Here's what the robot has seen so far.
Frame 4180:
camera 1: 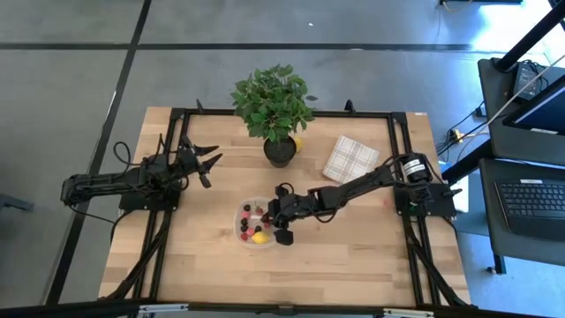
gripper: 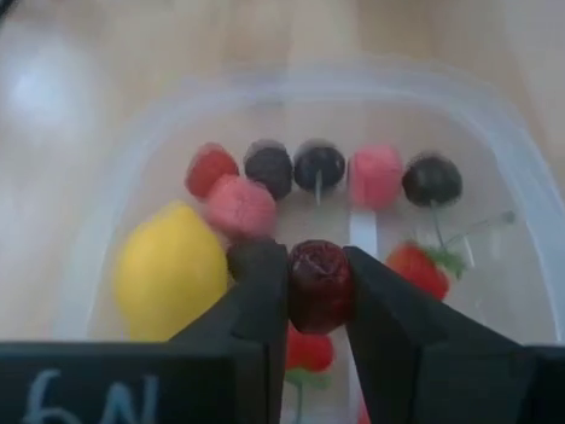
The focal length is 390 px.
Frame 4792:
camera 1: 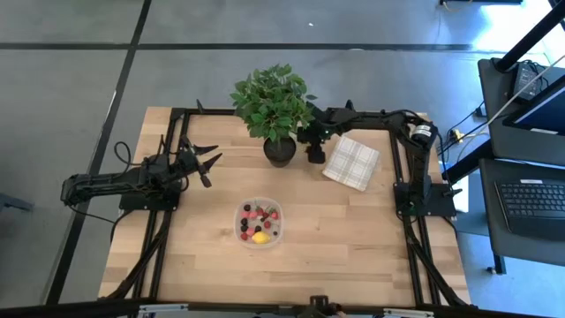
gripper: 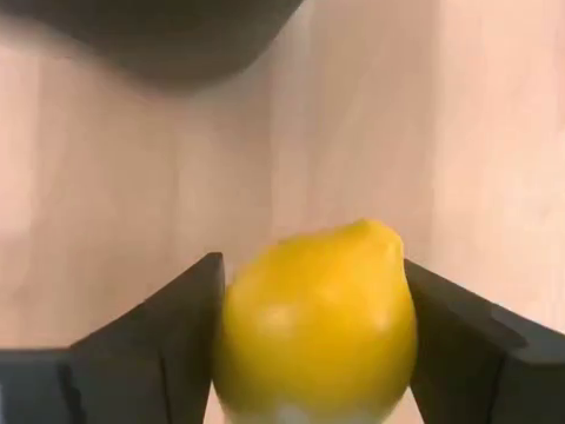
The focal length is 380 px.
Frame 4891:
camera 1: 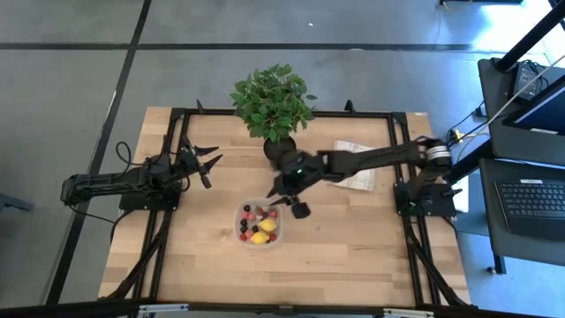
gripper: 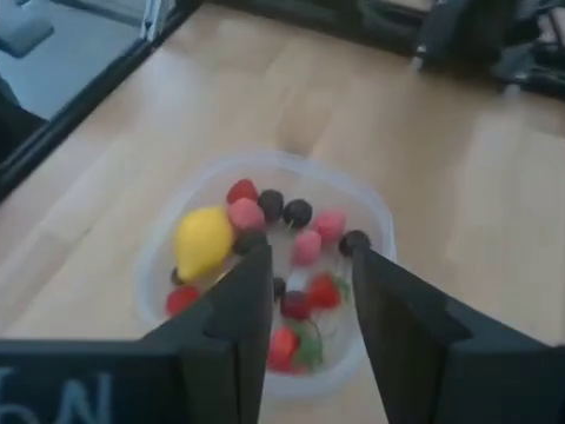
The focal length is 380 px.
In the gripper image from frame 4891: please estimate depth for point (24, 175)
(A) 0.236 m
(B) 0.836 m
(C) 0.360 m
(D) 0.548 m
C
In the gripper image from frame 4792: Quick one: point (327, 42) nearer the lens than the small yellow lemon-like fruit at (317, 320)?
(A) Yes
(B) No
B
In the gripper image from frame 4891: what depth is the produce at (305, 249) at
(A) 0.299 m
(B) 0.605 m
A
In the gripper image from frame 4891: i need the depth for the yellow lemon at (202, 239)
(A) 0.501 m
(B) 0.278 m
B
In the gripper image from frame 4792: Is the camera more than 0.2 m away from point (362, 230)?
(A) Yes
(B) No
B
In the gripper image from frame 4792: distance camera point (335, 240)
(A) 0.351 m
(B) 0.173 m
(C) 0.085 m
C
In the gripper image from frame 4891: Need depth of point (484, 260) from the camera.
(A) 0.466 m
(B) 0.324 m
B
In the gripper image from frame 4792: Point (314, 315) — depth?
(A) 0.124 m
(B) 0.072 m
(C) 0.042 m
B
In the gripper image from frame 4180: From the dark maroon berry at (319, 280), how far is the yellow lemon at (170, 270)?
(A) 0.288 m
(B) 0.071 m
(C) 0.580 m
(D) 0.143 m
B
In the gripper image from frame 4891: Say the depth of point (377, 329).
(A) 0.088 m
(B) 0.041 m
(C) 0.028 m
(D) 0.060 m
A
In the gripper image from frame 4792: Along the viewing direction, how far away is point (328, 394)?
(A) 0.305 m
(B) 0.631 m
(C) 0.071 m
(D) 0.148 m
C
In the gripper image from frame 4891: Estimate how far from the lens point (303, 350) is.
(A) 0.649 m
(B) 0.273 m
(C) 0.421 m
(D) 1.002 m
B
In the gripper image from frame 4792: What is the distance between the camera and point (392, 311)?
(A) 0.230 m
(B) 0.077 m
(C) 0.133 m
B
